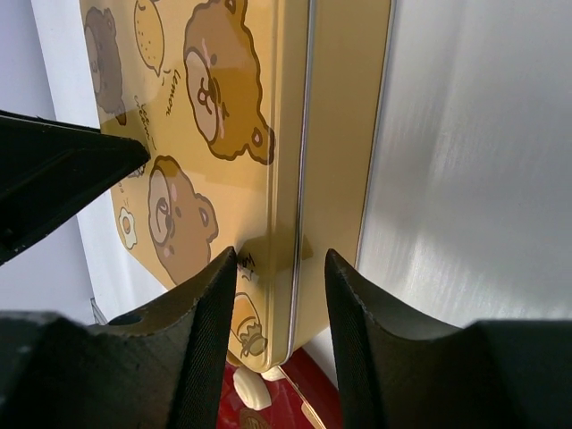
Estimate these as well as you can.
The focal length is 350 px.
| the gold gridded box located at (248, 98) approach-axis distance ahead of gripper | 2.1 cm. |
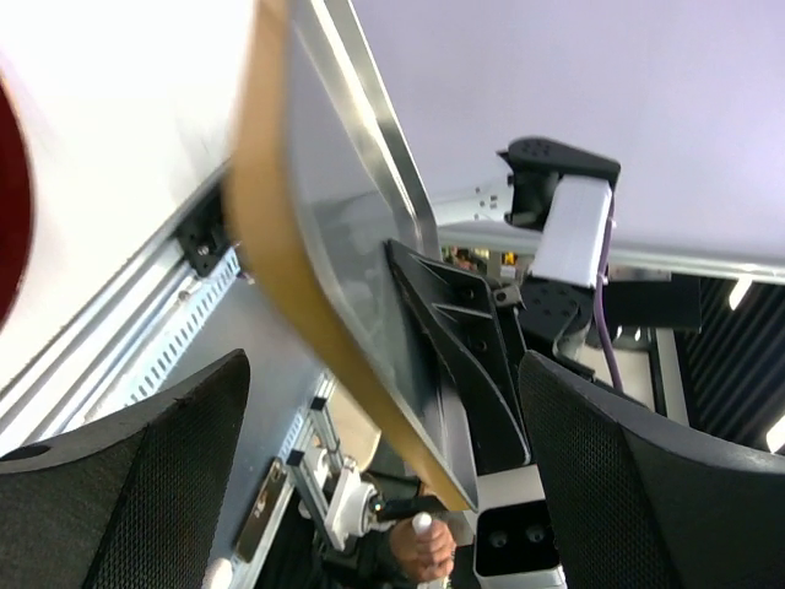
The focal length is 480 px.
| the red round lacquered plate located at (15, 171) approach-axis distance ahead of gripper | 18.0 cm. |
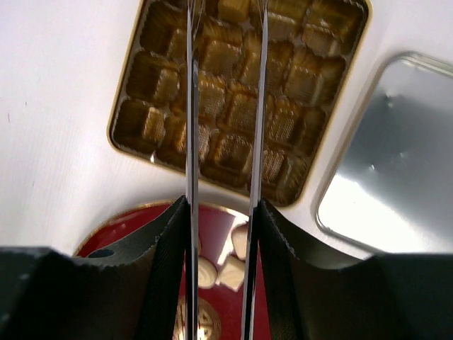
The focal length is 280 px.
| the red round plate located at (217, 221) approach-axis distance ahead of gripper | 6.4 cm. |
